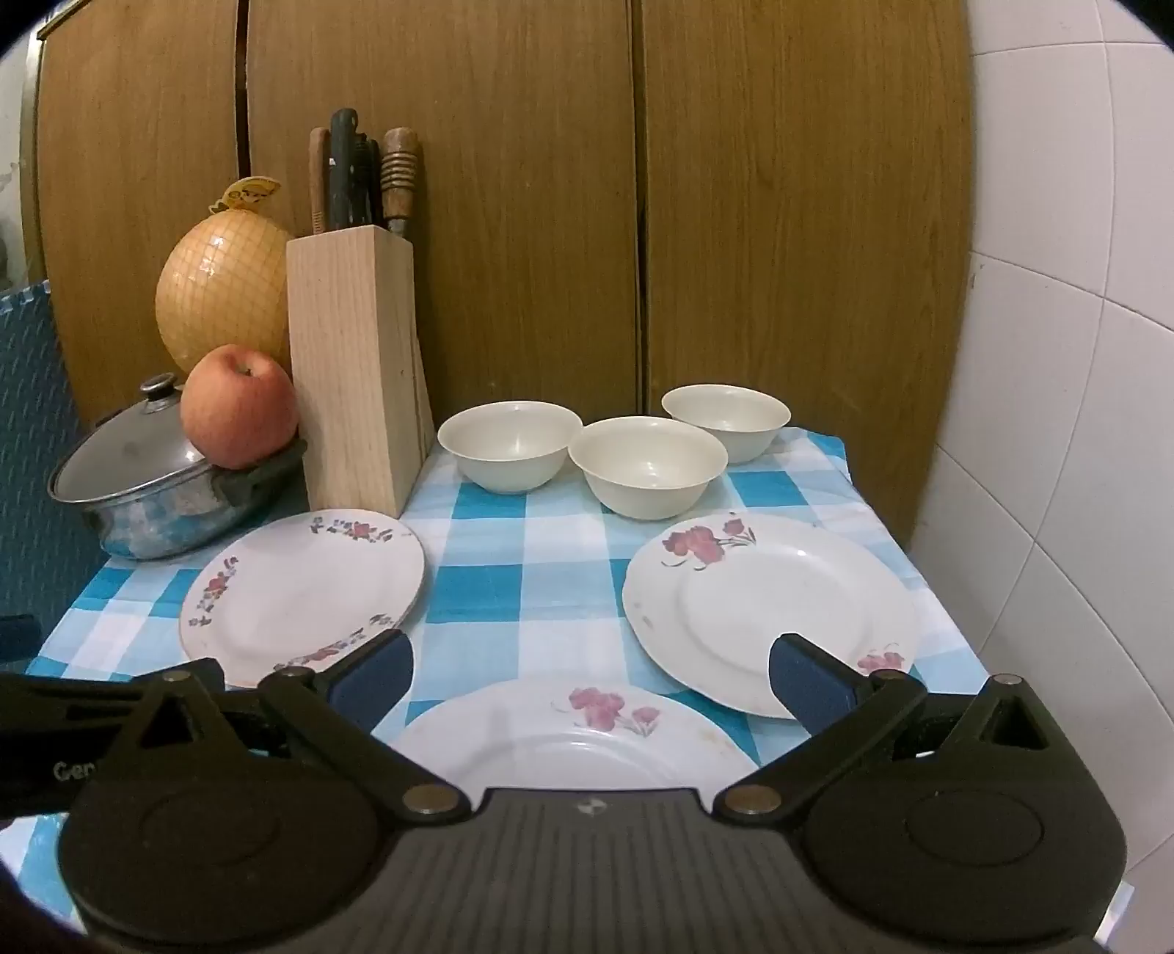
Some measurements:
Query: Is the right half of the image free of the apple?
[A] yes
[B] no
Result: [A] yes
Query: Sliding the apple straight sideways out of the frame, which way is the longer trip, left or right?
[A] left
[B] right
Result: [B] right
